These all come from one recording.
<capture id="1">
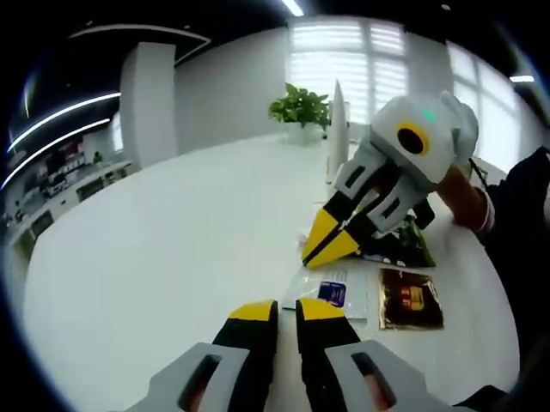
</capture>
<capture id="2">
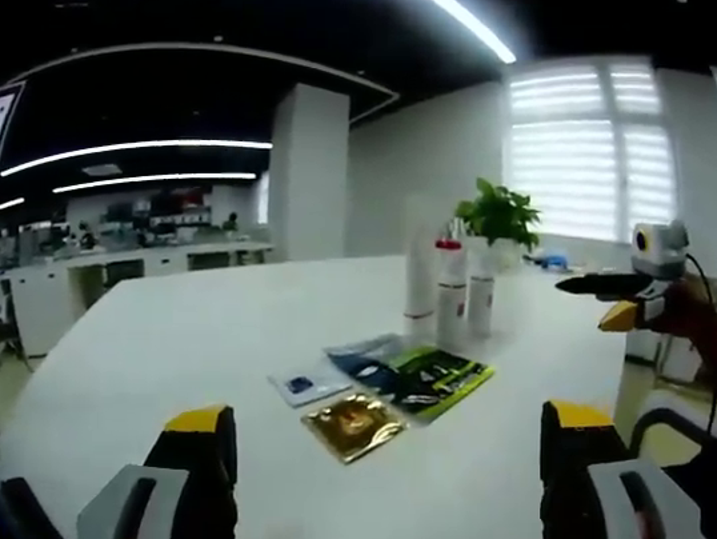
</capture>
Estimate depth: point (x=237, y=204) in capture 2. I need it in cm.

It's roughly 512.1 cm from the lens.

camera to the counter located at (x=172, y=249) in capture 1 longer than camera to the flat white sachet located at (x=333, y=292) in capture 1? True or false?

true

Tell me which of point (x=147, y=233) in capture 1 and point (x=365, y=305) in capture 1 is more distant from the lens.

Point (x=147, y=233) in capture 1 is the more distant one.

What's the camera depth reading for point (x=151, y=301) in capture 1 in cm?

About 11.8 cm from the camera.

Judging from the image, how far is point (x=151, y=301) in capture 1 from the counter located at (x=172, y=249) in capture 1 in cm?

Somewhere around 7.7 cm.

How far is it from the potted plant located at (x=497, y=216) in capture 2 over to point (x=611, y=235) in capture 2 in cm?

Roughly 157.8 cm in a straight line.

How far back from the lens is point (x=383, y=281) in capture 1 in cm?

Close to 13.8 cm.

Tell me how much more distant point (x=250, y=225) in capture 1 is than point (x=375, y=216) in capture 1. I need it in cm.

About 8.7 cm further away.

